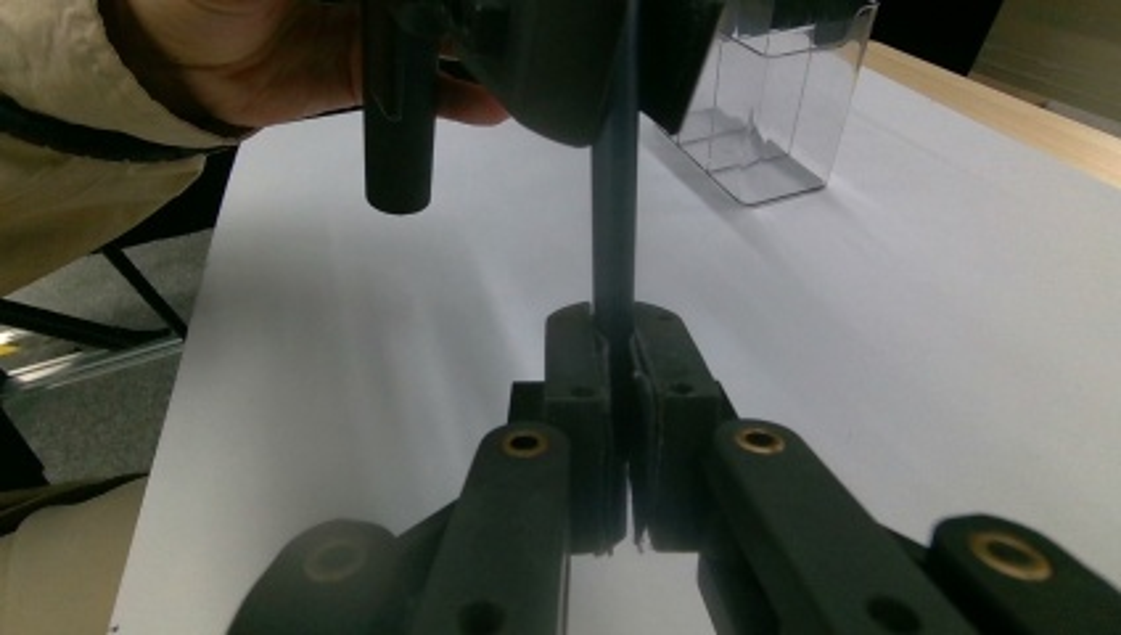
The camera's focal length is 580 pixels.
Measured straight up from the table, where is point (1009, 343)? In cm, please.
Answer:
roughly 0.0 cm
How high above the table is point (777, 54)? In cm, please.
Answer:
roughly 8.2 cm
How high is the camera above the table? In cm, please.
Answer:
roughly 18.7 cm
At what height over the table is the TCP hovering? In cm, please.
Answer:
roughly 10.5 cm
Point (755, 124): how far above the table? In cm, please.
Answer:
roughly 4.7 cm
